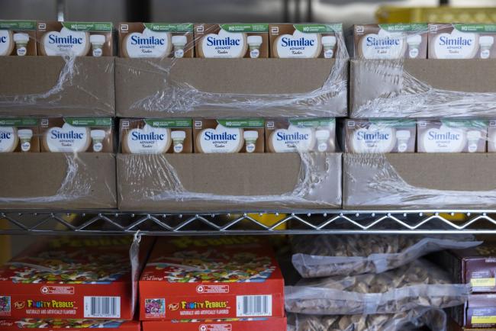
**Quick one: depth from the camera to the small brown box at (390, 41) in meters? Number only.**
1.066

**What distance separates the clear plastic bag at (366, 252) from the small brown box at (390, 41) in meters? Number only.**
0.311

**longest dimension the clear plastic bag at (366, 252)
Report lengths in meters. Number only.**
0.280

